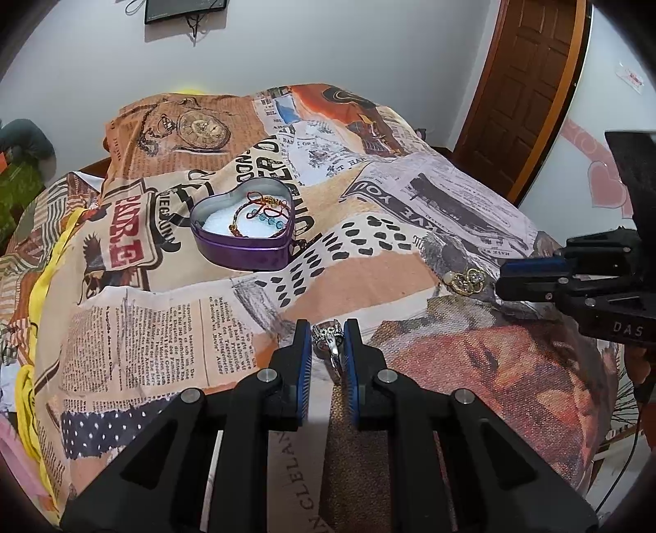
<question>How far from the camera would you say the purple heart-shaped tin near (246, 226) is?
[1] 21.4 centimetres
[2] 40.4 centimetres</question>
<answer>1</answer>
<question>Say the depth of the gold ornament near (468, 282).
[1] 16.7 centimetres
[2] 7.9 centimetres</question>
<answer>1</answer>
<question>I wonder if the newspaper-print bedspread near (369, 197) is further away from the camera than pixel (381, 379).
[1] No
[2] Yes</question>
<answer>2</answer>
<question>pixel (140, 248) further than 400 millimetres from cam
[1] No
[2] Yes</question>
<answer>1</answer>
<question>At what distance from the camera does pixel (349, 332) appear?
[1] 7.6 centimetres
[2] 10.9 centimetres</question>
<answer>2</answer>
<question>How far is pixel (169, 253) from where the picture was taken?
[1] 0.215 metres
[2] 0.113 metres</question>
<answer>1</answer>
